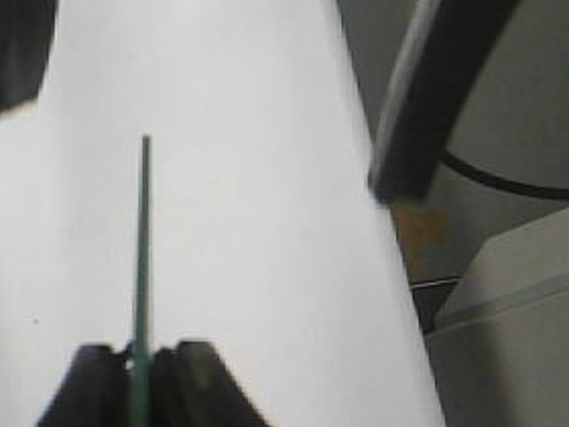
- How far away from the viewer does the spot at column 51, row 143 sit?
- 33 centimeters
- What's the distance to the spot at column 151, row 23 from the camera position?
- 35 centimeters
- What's the camera's distance to the spot at column 94, row 1?
- 35 centimeters
- Please tell me whether the spot at column 196, row 277 or the spot at column 452, row 92 is farther from the camera.
- the spot at column 196, row 277
- what is distance between the spot at column 452, row 92 and the spot at column 196, row 277
- 19 centimeters
- The spot at column 403, row 275 closer than 70 centimeters to the lens?
- yes
- What's the depth of the spot at column 340, row 295 in this frame?
- 32 centimeters
